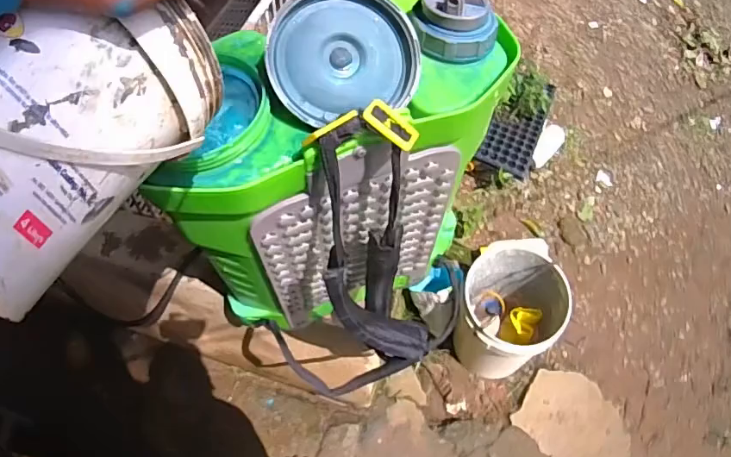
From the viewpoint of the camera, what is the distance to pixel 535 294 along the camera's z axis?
1.500 meters

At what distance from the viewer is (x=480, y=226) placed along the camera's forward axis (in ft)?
5.967

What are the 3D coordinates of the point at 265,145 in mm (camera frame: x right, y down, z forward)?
(-84, -70, 440)

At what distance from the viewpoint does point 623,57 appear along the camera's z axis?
7.570ft

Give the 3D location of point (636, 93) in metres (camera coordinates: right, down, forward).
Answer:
(1.304, -0.632, 2.209)

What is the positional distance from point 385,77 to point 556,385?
1.414 m

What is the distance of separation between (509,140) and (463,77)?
1461 mm

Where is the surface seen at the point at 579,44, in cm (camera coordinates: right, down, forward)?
(108.7, -89.4, 235.5)

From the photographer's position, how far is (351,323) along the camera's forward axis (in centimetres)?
56.9

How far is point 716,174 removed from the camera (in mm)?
2044

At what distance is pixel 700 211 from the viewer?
194.2cm

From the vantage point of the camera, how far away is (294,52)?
434 mm

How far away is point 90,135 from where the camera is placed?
23.4cm

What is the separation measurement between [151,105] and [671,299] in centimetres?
199.9

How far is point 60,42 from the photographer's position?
0.210 m
